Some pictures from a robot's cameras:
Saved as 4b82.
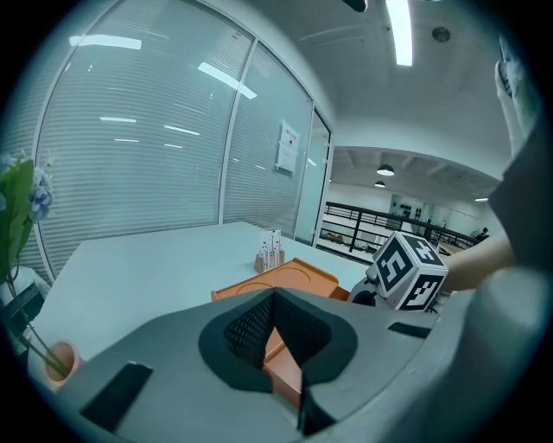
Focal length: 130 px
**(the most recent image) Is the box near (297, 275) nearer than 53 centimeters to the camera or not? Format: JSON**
{"result": true}

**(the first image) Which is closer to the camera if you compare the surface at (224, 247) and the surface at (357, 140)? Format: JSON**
{"result": "surface at (224, 247)"}

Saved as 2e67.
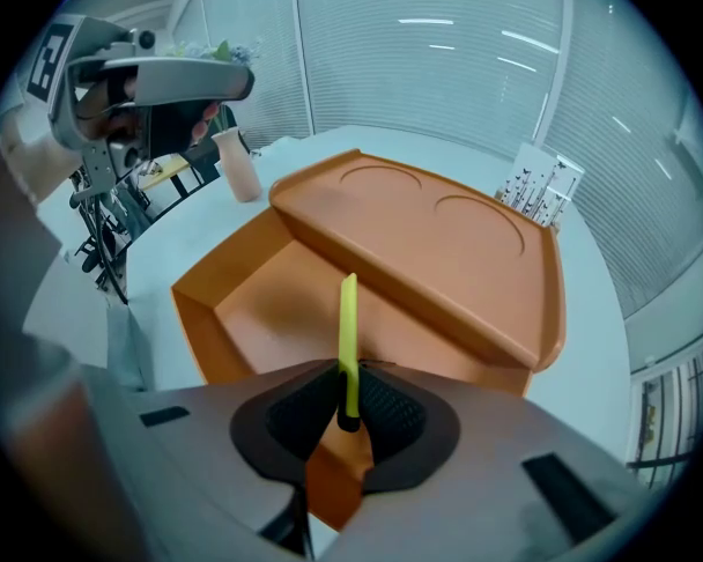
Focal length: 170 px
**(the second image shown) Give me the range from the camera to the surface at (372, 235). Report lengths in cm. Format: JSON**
{"result_cm": 12}

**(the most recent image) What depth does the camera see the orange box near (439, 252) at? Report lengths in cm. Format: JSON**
{"result_cm": 11}

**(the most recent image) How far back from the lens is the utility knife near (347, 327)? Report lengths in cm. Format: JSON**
{"result_cm": 12}

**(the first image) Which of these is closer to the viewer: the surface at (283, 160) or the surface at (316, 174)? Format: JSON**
{"result": "surface at (283, 160)"}

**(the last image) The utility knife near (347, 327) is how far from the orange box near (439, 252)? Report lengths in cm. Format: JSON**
{"result_cm": 8}

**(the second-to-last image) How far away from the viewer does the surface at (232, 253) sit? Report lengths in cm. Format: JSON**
{"result_cm": 50}

